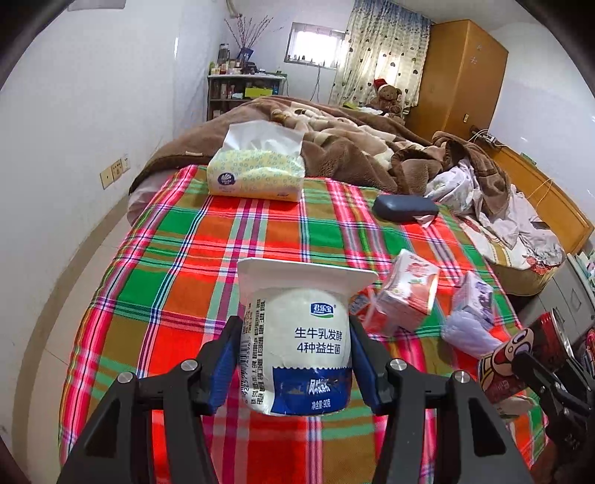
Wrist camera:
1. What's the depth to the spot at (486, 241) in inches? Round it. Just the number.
24
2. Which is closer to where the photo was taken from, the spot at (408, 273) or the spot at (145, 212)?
spot at (408, 273)
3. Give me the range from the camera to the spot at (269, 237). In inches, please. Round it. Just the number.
10
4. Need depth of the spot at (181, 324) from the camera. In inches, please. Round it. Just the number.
7
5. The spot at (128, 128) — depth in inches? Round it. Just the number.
33
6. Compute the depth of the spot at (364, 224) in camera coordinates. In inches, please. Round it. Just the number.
12
